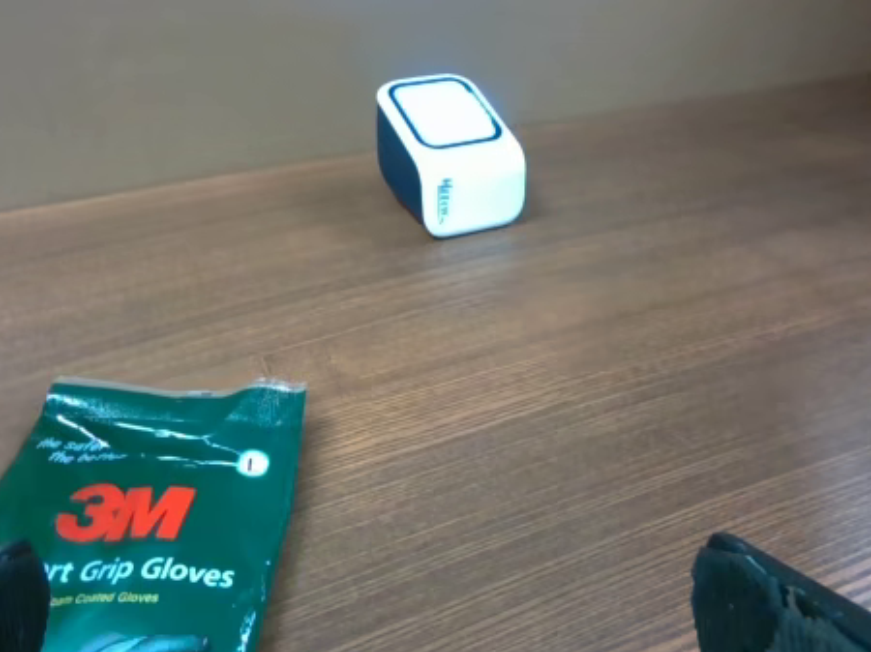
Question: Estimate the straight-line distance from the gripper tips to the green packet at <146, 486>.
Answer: 21.2 cm

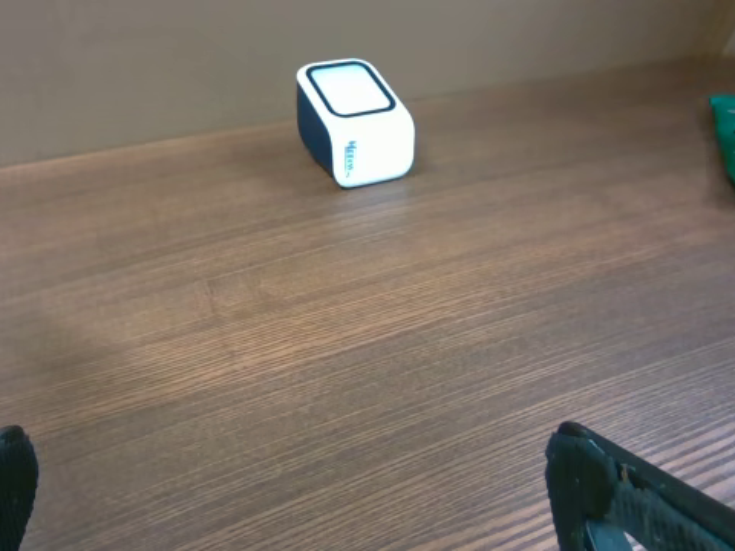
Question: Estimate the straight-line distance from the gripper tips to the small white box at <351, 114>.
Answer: 41.9 cm

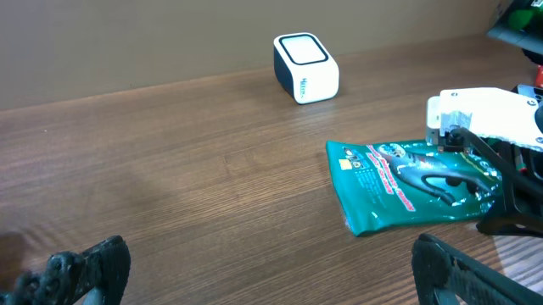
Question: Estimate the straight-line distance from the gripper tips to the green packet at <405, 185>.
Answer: 25.4 cm

